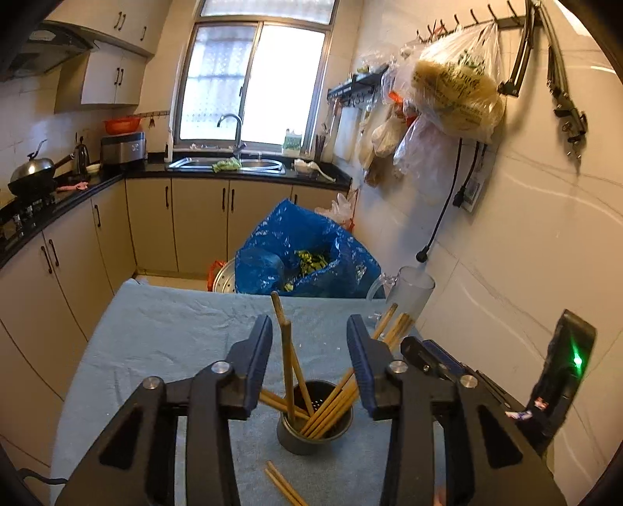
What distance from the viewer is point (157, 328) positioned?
37.9cm

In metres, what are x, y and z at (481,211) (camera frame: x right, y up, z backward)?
(0.416, 0.117, -0.463)

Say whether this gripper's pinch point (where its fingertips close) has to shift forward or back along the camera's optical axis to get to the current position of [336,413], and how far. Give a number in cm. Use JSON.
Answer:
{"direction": "forward", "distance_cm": 10.6}

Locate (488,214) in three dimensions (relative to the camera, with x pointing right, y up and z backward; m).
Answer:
(0.420, 0.107, -0.444)

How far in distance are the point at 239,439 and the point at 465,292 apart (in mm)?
578

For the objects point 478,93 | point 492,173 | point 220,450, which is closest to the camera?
point 220,450

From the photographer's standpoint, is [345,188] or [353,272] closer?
[353,272]

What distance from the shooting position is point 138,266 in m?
1.449

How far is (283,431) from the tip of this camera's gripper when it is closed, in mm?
208

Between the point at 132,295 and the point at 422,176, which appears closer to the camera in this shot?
the point at 132,295

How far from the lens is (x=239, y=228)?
4.663 ft

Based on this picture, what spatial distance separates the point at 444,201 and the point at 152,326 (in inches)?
30.01

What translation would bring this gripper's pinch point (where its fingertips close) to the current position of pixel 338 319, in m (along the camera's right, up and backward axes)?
(0.064, -0.097, -0.381)

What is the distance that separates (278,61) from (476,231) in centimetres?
188.3

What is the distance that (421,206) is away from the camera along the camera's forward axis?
714 millimetres

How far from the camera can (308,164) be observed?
1.375m

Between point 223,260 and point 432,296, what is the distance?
50.56 inches

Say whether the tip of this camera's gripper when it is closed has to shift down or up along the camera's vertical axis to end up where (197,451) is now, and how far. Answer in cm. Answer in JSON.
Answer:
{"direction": "down", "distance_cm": 1.8}

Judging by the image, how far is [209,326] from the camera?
42.0 centimetres

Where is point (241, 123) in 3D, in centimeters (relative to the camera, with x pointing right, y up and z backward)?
(-51.4, 101.8, -153.1)

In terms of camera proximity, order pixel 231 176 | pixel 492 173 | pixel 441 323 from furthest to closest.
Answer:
pixel 231 176, pixel 441 323, pixel 492 173

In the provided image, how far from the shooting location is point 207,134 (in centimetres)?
164.6

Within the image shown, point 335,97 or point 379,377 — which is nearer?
point 379,377

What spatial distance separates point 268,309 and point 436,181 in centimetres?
54.9

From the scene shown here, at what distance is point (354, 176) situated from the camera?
1.328m

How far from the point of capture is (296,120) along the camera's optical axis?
1.691 metres

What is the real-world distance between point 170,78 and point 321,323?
6.698 feet
